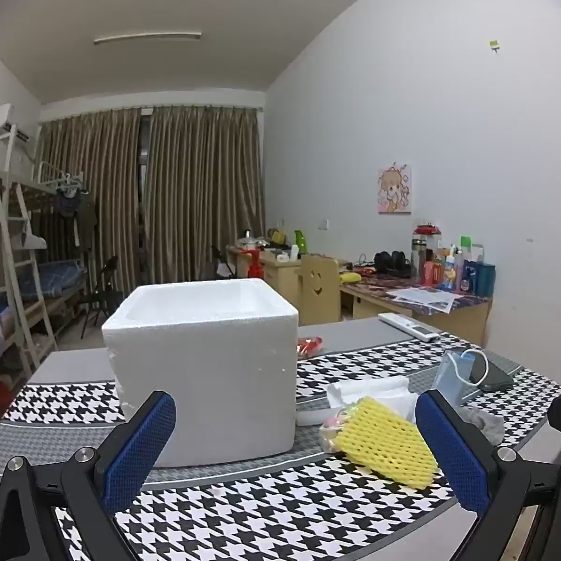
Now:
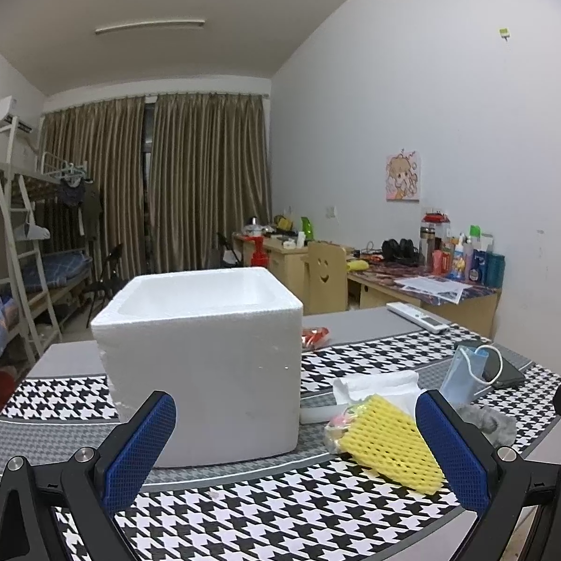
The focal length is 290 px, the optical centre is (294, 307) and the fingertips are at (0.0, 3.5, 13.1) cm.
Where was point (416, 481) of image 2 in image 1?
[408, 476]
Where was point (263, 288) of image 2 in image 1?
[260, 297]
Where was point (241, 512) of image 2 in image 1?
[242, 507]
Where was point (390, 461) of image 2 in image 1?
[382, 458]
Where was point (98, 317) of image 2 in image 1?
[107, 322]
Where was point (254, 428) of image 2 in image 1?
[251, 428]
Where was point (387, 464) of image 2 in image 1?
[379, 461]
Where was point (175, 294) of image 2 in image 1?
[177, 301]
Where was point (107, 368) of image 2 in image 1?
[115, 371]
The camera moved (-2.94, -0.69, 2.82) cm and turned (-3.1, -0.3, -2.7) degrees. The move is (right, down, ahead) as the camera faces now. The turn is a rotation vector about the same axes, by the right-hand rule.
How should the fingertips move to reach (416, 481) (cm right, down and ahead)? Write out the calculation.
Same point in image 1: (408, 476)
Lens distortion: too large to triangulate
Depth by eye: about 21.5 cm
Right of the camera: about 11.2 cm
Down from the camera: about 16.0 cm
From the fingertips = (right, down, depth) - fingertips = (11.2, 16.0, 21.5) - (0.0, 3.5, 13.1) = (11.2, 12.5, 8.4) cm
Is that point where the fingertips would close? no
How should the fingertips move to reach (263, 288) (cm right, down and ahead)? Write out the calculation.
Same point in image 1: (260, 297)
Lens distortion: small
With the camera's turn undone = (260, 297) rotated by (3.1, 0.3, 2.7) degrees = (262, 280)
Shift in y = 280 - 288 = -8 px, too small to triangulate
Depth by eye: about 30.8 cm
Right of the camera = (x - centre x) * depth / focal length = (263 - 294) * 30.8 / 290 = -3.3 cm
Down from the camera = (y - centre y) * depth / focal length = (288 - 307) * 30.8 / 290 = -2.0 cm
From the fingertips = (right, down, depth) - fingertips = (-3.3, -2.0, 30.8) - (0.0, 3.5, 13.1) = (-3.3, -5.5, 17.7) cm
Is that point where the fingertips would close? no
